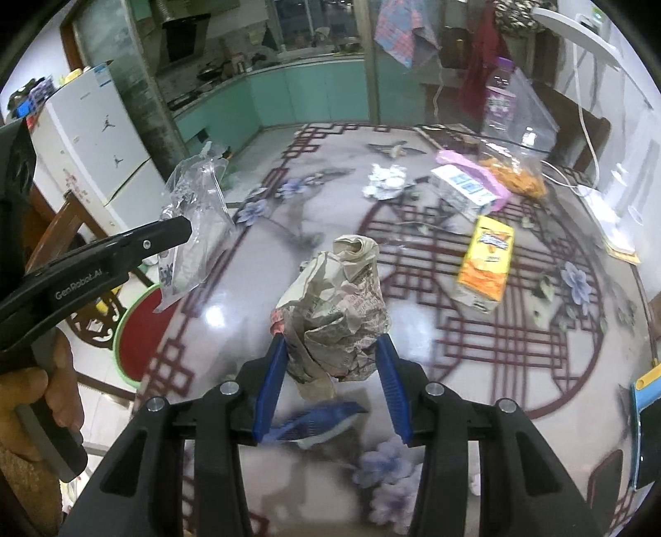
The camera depth at the crumpled white paper at (386, 180) is 370 mm.
From the viewpoint of this photo, pixel (455, 297) is 284 mm away.
Checking the white milk carton at (463, 190) against the yellow carton at (488, 260), the farther from the camera turns out to be the white milk carton.
The distance from the camera to the patterned table at (496, 372) is 227 mm.
Of the two, the crumpled newspaper ball at (339, 314) and pixel (241, 145), the one nearest the camera is the crumpled newspaper ball at (339, 314).
The crumpled newspaper ball at (339, 314) lies at a distance from the crumpled white paper at (386, 180) of about 315 mm.
Looking through the camera, pixel (358, 359) is about 123 mm away.
In camera coordinates, pixel (138, 253) has a depth of 102 mm.
